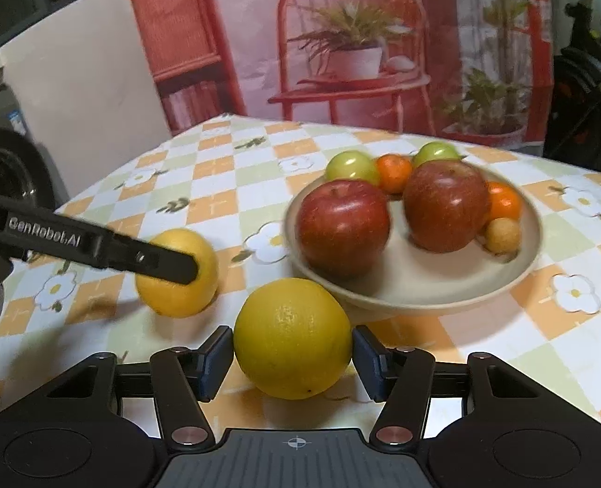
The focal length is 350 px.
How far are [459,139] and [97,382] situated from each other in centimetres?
113.2

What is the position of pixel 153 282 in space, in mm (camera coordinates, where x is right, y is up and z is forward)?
(-91, -24, 201)

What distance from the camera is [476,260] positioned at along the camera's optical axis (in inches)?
8.77

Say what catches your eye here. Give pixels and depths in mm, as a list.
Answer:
- white panel (75,79): 959 mm
- red printed backdrop (346,19): 750 mm
- bowl (424,285): 214 mm

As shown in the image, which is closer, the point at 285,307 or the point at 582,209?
the point at 285,307

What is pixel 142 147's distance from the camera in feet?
3.822

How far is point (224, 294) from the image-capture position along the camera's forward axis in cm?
24.5

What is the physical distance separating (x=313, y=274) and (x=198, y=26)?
788 mm

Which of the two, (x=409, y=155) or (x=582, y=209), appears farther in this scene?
(x=409, y=155)

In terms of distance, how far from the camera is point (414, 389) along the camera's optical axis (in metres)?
0.075

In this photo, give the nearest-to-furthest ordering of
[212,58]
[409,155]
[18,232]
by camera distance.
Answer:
[18,232]
[409,155]
[212,58]

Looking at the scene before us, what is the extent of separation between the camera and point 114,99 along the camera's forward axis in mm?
1042

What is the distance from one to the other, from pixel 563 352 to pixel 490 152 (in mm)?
290

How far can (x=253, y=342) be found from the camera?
0.417 feet

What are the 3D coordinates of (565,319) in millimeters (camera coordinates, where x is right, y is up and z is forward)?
(167, -46, 168)

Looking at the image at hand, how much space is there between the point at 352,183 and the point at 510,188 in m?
0.146

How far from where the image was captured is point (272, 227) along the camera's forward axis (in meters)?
0.305

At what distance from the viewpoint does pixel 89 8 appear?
823 mm
